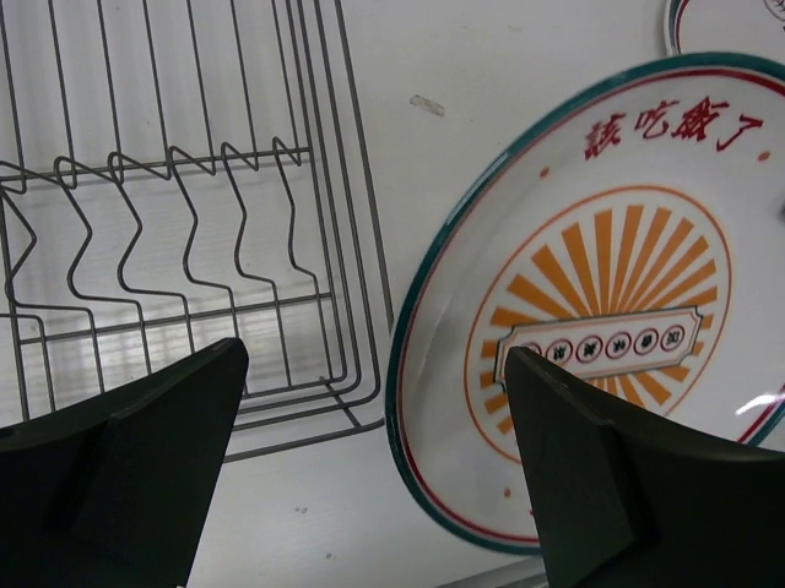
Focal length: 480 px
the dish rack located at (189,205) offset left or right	left: 146 millimeters
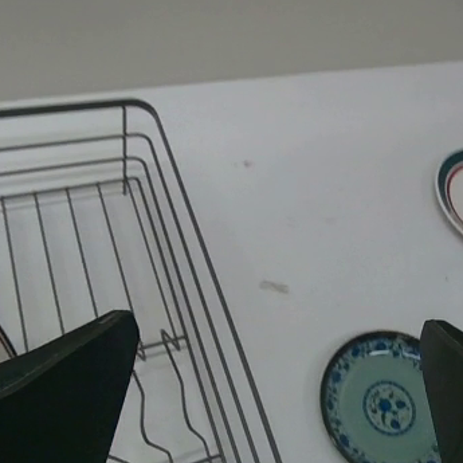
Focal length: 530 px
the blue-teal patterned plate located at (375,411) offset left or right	right: 79 millimeters
